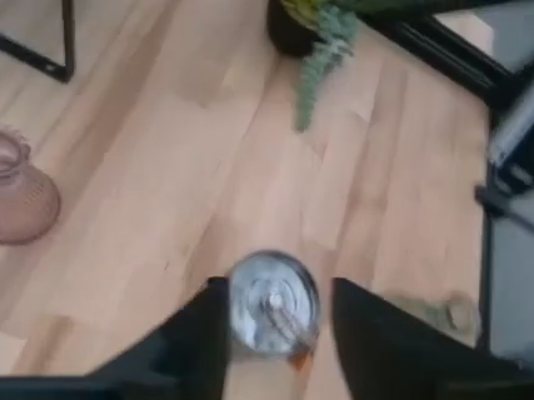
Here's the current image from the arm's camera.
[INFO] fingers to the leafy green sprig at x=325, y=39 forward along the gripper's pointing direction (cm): 39
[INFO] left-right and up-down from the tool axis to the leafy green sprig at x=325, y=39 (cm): 8 right / 10 up
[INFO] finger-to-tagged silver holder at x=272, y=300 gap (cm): 18
